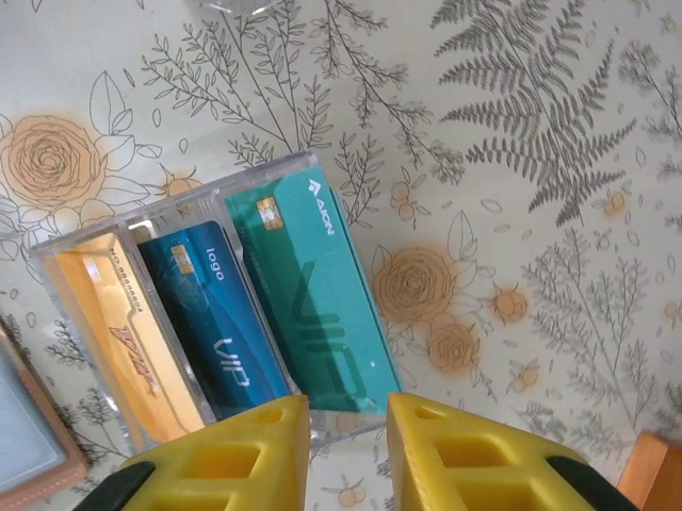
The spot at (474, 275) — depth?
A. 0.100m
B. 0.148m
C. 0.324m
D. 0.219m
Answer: D
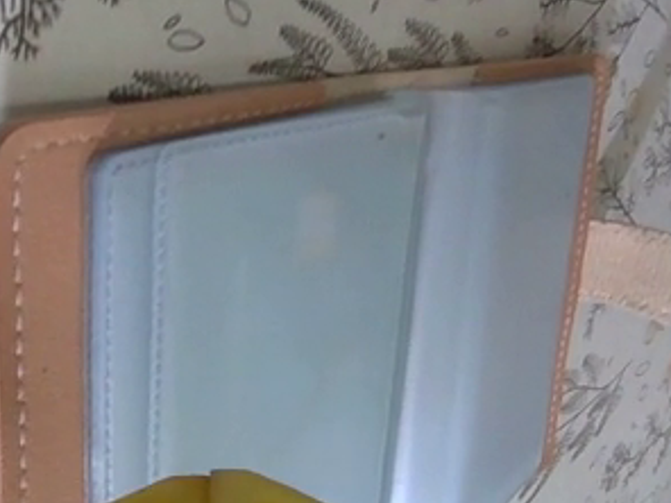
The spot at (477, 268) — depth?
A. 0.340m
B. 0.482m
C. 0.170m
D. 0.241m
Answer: C
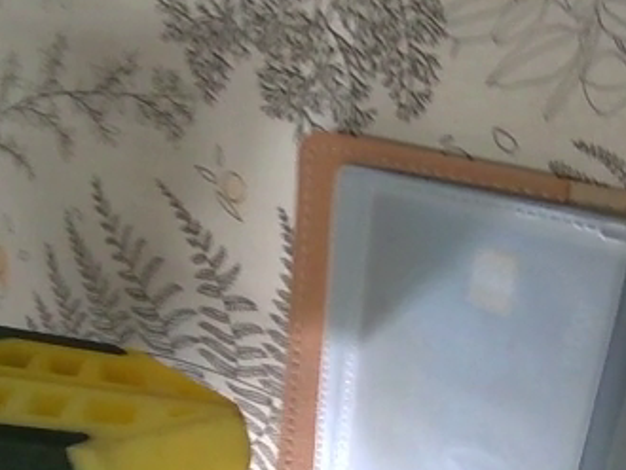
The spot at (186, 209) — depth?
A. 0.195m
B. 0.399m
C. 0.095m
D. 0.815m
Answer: A
